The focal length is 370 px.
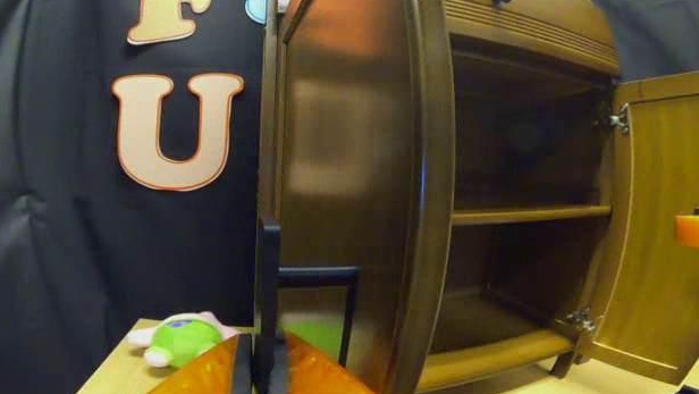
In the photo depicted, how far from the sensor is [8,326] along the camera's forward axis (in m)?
0.50

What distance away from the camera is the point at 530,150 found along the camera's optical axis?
27.98 inches

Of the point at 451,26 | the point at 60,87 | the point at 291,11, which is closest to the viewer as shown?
the point at 291,11

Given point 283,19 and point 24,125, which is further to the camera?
point 24,125

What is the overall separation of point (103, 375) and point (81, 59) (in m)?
0.87

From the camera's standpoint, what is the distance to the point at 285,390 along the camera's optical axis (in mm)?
106

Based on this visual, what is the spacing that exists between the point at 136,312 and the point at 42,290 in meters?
0.28

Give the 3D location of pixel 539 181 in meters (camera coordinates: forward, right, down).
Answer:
(0.685, 0.401, -0.028)

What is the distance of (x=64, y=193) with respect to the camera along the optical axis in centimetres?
71.2

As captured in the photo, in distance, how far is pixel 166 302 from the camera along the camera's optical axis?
0.86m

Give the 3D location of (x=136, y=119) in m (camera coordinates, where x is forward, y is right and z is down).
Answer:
(0.742, -0.504, -0.209)

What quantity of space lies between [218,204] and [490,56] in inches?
27.28

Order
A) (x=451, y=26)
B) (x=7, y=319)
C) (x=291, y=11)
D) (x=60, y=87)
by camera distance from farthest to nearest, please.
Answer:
1. (x=60, y=87)
2. (x=7, y=319)
3. (x=451, y=26)
4. (x=291, y=11)

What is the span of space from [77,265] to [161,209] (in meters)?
0.32

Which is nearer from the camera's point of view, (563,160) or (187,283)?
(563,160)

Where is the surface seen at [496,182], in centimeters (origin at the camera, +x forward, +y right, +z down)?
(78.5, 33.9, -3.1)

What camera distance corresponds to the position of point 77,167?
0.74m

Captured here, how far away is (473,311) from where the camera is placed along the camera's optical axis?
0.76 metres

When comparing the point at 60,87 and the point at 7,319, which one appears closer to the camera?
the point at 7,319

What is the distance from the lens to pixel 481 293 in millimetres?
848

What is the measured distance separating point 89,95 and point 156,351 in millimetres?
733

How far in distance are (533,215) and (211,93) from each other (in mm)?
724

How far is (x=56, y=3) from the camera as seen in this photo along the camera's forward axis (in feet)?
2.02
